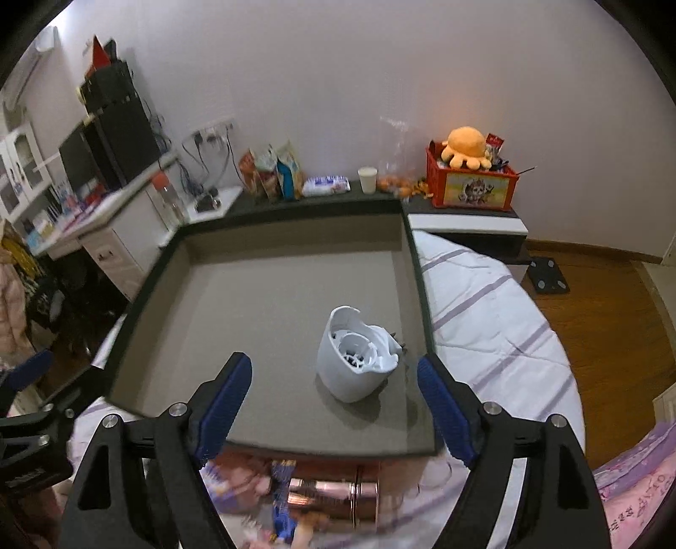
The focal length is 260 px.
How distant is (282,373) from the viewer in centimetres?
20.7

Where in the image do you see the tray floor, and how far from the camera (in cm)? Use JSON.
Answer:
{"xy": [253, 304], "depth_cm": 26.1}

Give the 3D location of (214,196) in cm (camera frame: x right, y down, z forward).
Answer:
(-55.7, -43.9, 108.2)

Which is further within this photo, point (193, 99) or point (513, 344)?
point (193, 99)

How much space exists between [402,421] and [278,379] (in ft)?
0.342

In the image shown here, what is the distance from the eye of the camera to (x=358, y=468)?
12.8 centimetres

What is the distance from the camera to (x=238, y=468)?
143 mm

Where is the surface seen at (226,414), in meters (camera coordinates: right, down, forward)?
(-0.039, 0.046, 0.082)

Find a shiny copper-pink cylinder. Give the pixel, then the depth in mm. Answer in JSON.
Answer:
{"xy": [333, 494], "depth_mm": 112}

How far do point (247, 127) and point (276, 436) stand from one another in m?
1.128

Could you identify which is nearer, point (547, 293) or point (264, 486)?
point (264, 486)

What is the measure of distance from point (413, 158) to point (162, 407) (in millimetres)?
1106

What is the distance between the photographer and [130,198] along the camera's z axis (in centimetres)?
75.6

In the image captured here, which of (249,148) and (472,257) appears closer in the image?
(472,257)

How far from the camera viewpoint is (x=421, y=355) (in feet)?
0.593

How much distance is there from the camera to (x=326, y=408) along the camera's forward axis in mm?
183

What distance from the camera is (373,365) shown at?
5.90 inches

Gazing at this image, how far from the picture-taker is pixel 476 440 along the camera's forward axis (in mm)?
61

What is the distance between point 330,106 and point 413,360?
983mm
